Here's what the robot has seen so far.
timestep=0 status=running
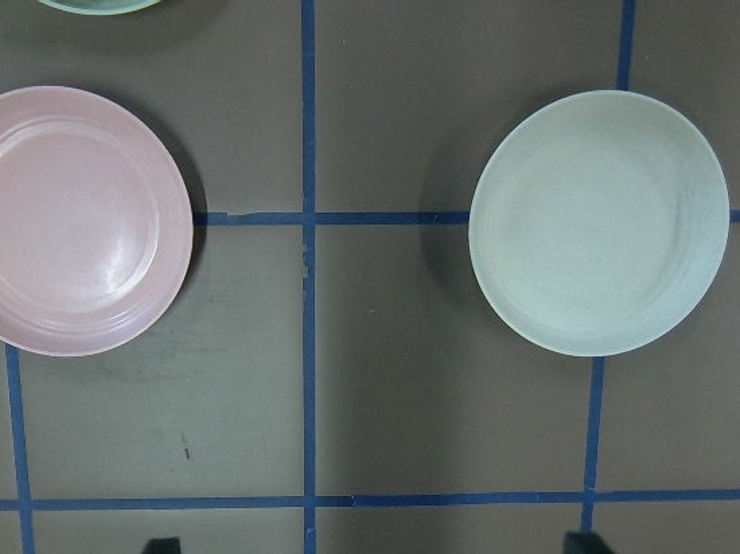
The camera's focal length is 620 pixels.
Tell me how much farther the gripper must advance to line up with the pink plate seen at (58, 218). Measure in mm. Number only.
340
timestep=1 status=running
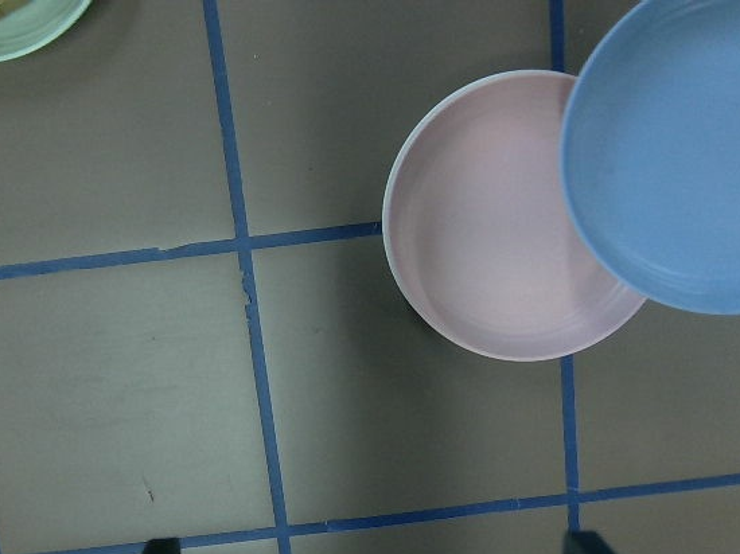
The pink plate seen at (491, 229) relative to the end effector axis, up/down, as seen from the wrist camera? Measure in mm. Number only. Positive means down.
-94
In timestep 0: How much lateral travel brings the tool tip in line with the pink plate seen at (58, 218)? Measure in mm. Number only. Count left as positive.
219
